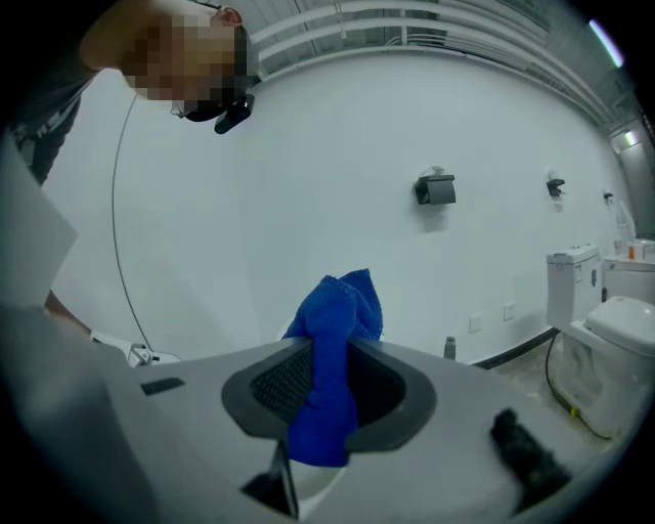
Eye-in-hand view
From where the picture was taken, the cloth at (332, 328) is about 9.9 cm away.
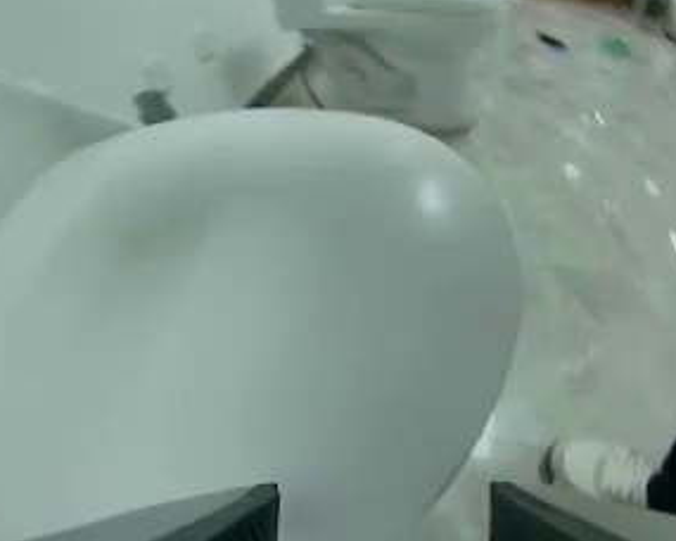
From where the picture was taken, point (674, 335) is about 56.2 cm away.
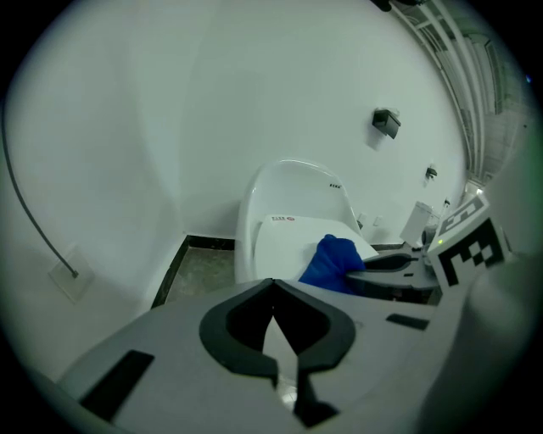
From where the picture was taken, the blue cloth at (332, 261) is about 17.3 cm away.
